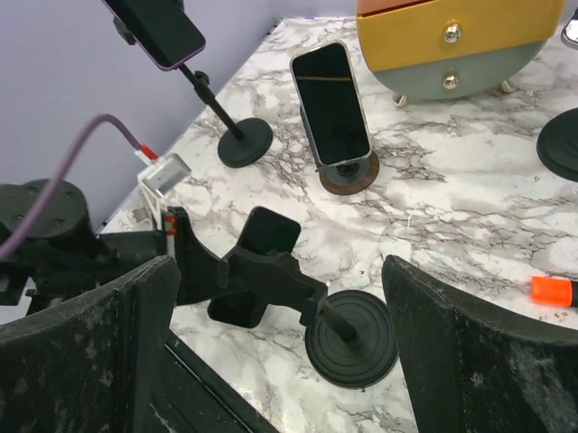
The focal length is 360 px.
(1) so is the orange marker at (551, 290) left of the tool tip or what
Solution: No.
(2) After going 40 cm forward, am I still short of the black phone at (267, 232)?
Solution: No.
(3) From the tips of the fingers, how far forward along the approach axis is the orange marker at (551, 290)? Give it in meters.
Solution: Something like 0.091 m.
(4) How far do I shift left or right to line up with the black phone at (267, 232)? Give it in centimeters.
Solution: That's 2.2 cm to the left.
